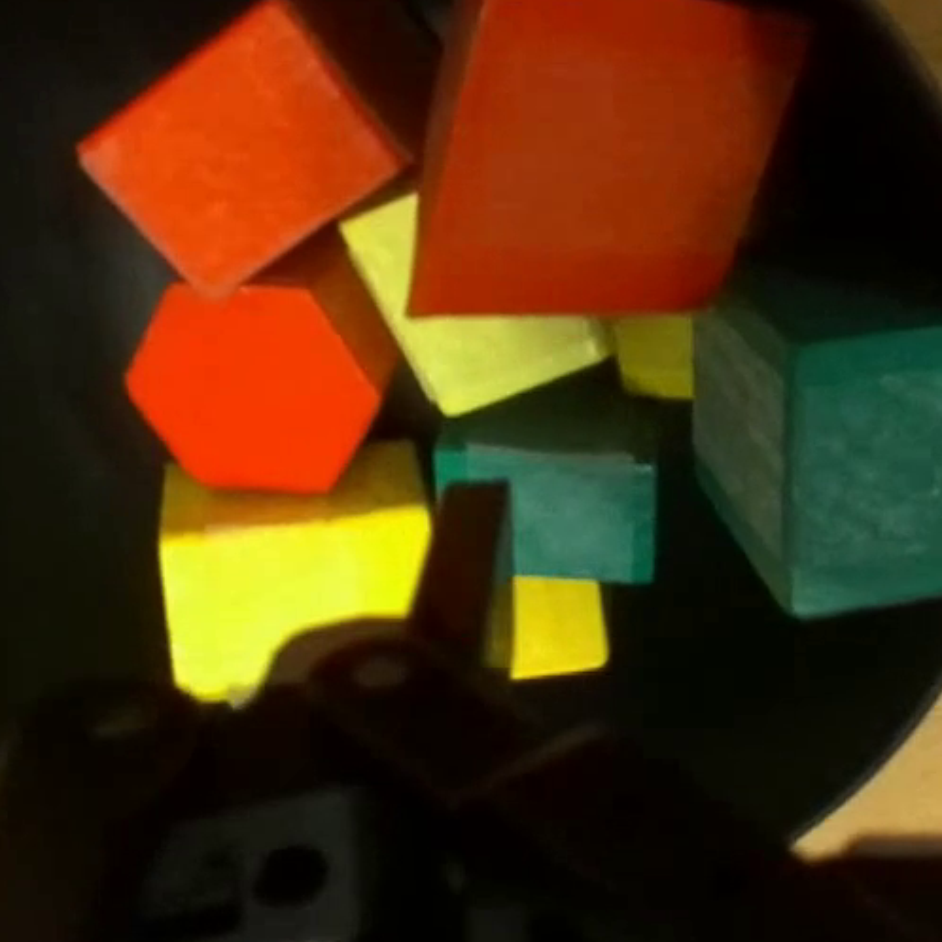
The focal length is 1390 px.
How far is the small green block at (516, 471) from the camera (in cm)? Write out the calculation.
True span: about 3.4 cm
Opposite edges: (433, 469), (656, 477)
Span in pixels = sqrt((656 - 433)^2 + (477 - 469)^2) = 223 px
Depth = focal length * true span / span in pixels = 1390 * 3.4 / 223 = 21.2 cm
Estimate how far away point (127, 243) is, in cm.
22.7
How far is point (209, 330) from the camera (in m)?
0.203
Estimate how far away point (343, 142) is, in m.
0.179
